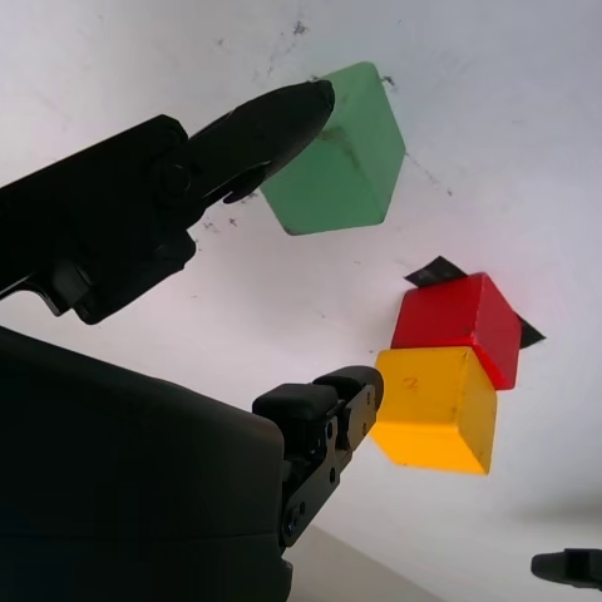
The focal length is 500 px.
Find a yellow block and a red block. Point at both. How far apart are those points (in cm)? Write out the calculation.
Yellow block: pixel (435, 423), depth ≈ 22.5 cm
Red block: pixel (460, 312), depth ≈ 25.8 cm
Difference in the image plane ≈ 5.6 cm
Depth difference = 25.8 − 22.5 = 3.3 cm
Total distance = √(difference in the image plane² + depth difference²) = √(5.6² + 3.3²) = 6.5 cm
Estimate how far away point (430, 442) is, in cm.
23.3
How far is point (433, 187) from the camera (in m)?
0.240
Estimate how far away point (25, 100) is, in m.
0.304
